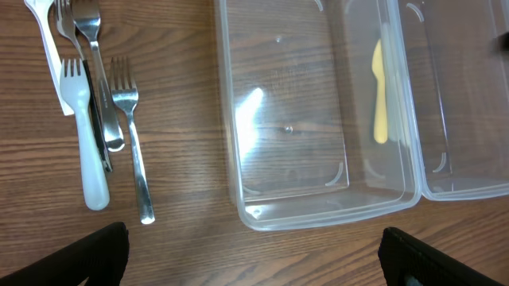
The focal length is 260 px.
Q: move needed by the fingertips to reach the thin utensil at pixel (75, 88), gripper frame
A. right: 7.1 inches, up: 0.3 inches, forward: 7.3 inches B. left: 7.1 inches, up: 0.3 inches, forward: 7.3 inches
A: B
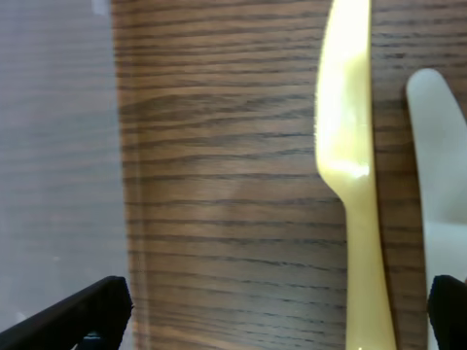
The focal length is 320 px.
Q: move needed by the fingertips to reach the yellow knife at pixel (343, 127), gripper frame
A. left: 1.0 inches, down: 1.4 inches, forward: 1.9 inches B. right: 1.0 inches, down: 1.4 inches, forward: 1.9 inches C. left: 1.0 inches, up: 1.4 inches, forward: 1.9 inches D. right: 1.0 inches, up: 1.4 inches, forward: 1.9 inches
A: D
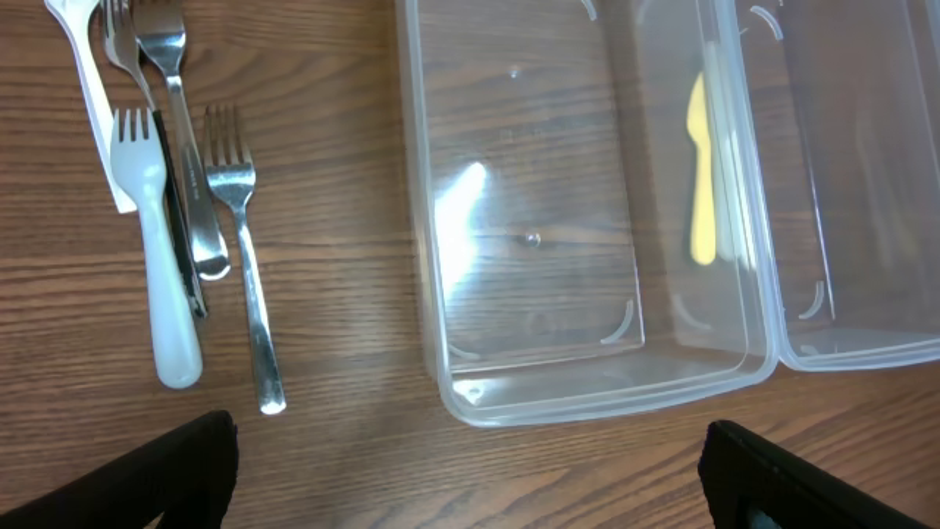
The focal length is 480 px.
Q: move needed by the fingertips to reach the thin utensil at pixel (138, 166), gripper frame
A. left: 7.1 inches, up: 0.3 inches, forward: 7.2 inches B. right: 7.1 inches, up: 0.3 inches, forward: 7.2 inches
A: A
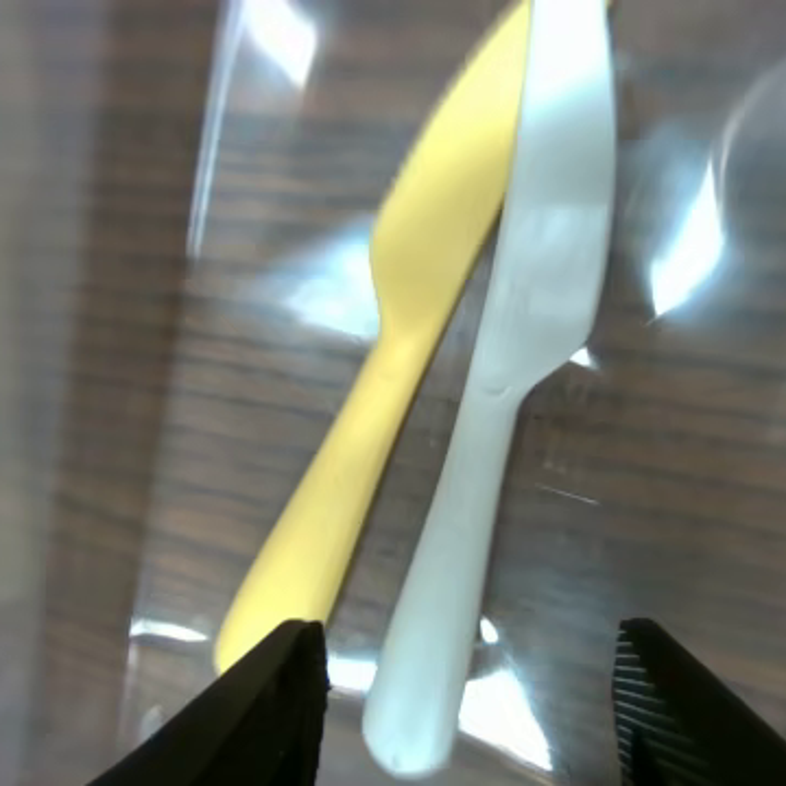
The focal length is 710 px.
Q: move needed by the fingertips to reach the yellow knife at pixel (444, 199), gripper frame
A. left: 0.1 inches, up: 1.8 inches, forward: 2.9 inches B. left: 0.1 inches, down: 1.8 inches, forward: 2.9 inches
A: A
